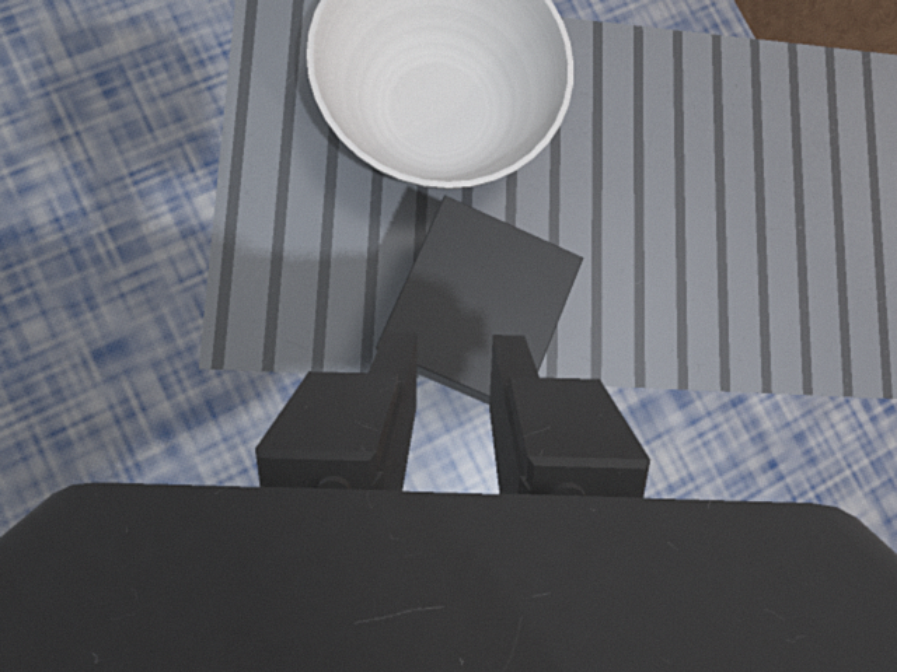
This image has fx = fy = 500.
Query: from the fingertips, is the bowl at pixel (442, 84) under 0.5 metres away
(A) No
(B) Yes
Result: B
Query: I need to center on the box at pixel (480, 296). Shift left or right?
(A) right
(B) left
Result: A
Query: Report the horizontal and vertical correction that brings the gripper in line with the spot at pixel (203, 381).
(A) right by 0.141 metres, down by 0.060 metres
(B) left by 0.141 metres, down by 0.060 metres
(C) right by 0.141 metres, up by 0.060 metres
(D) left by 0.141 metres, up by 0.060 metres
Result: B
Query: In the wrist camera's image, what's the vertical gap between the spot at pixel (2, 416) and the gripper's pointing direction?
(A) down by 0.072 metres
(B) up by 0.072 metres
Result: A
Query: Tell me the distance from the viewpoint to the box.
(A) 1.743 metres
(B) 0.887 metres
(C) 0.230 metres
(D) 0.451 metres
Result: C
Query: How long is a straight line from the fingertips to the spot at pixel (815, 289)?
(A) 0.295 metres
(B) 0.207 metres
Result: A
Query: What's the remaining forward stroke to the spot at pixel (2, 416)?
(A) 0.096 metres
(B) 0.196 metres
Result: A
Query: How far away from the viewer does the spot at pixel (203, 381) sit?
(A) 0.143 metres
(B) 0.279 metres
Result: B
